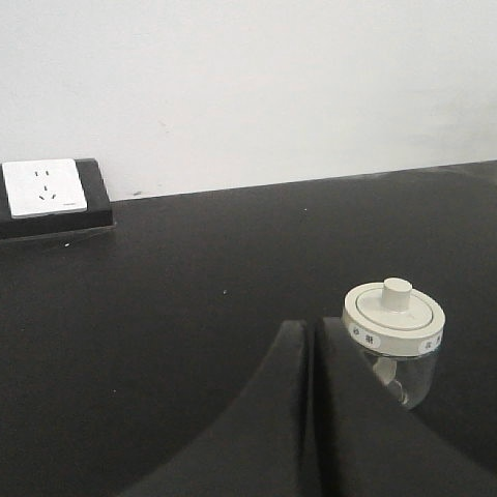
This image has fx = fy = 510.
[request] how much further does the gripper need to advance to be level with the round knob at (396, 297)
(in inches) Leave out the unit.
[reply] 9.3
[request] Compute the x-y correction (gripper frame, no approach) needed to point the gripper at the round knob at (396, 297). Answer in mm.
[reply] right by 68, down by 120
